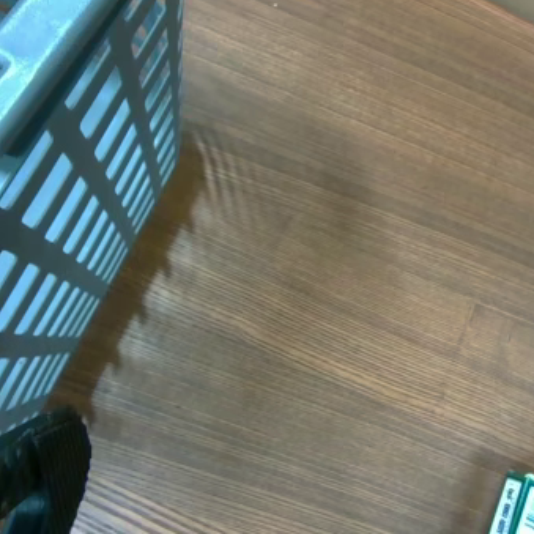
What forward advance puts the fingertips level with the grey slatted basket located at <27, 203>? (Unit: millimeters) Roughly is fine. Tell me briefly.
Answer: Approx. 70 mm.
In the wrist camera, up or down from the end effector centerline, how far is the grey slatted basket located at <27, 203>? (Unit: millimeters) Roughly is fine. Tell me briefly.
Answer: Approximately 19 mm up.
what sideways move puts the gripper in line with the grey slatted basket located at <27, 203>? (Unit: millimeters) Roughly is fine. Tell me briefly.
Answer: Looks like 93 mm left.
